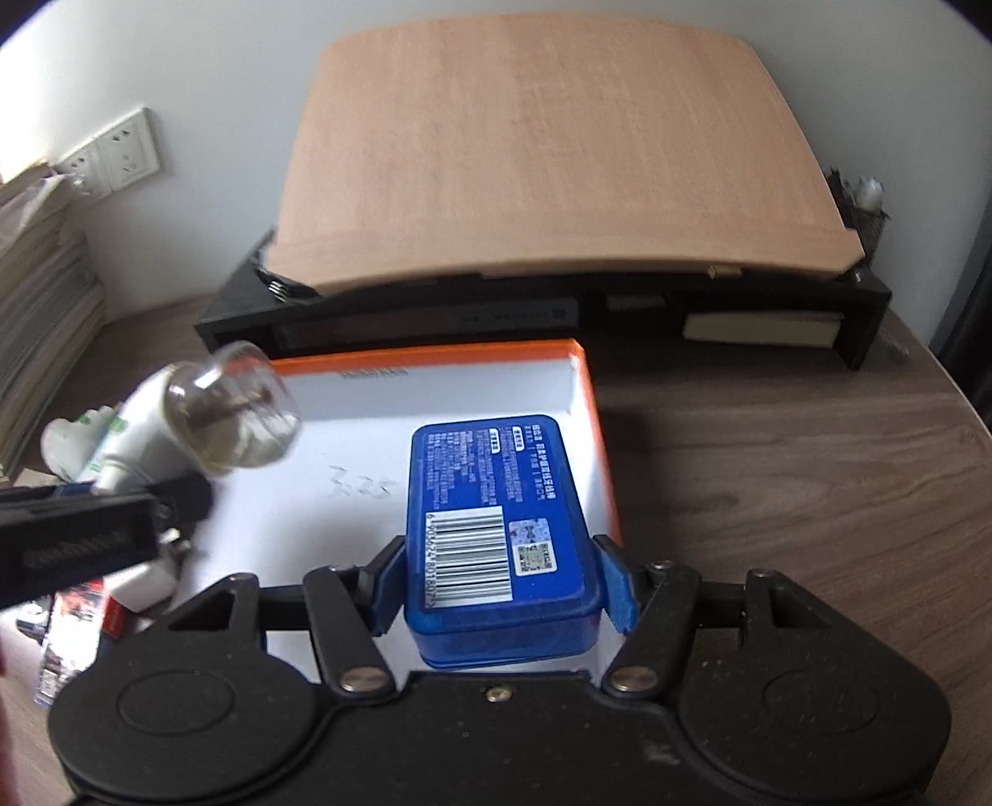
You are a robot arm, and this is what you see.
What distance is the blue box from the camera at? 4.5 in
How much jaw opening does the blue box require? 2.0 in
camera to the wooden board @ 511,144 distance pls 9.8 in
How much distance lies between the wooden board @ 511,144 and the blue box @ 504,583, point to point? 10.1 in
